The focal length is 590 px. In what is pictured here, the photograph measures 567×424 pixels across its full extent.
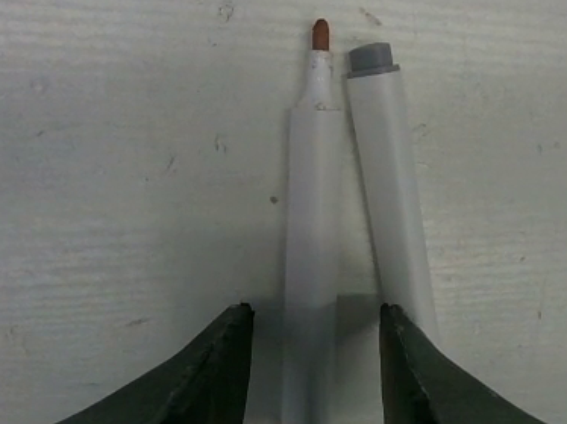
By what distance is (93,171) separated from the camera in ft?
0.473

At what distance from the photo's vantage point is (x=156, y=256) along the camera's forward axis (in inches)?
5.86

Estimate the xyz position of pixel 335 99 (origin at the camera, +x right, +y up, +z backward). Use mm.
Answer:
(13, 27, -142)

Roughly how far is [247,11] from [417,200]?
61 mm

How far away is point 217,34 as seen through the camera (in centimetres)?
14.0

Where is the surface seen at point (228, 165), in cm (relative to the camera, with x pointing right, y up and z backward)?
(-1.3, 1.1, -14.6)

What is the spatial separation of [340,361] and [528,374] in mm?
56

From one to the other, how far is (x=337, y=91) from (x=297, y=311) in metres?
0.055

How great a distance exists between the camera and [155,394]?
0.301 feet

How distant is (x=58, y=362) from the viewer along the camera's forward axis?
0.153m

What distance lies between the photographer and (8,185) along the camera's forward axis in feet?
0.472

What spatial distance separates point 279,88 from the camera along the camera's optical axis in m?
0.143

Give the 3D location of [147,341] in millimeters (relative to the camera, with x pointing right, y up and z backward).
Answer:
(-34, -33, -153)

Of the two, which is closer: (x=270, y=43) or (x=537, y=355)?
(x=270, y=43)

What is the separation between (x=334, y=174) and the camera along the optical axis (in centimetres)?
14.1

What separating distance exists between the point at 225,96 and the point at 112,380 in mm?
77

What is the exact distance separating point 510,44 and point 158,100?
8.7 centimetres

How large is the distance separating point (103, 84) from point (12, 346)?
0.067 metres

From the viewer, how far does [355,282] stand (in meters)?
0.152
